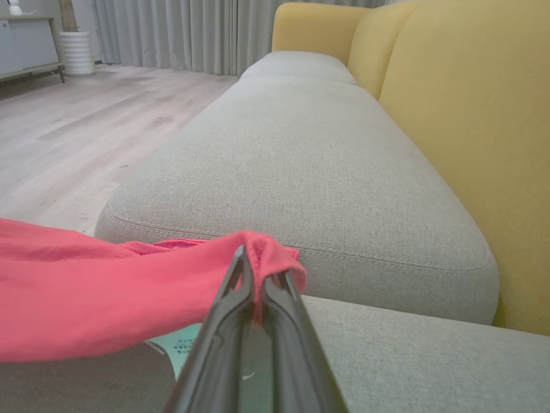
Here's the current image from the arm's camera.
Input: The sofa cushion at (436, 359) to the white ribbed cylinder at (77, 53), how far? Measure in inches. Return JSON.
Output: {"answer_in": 134.9}
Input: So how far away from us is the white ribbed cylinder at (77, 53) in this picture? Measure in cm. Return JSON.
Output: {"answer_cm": 259.1}
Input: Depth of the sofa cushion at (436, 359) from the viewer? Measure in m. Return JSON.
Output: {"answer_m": 0.199}
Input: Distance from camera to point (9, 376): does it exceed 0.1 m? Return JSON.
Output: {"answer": true}
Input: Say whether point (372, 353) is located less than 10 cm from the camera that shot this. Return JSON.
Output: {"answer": false}
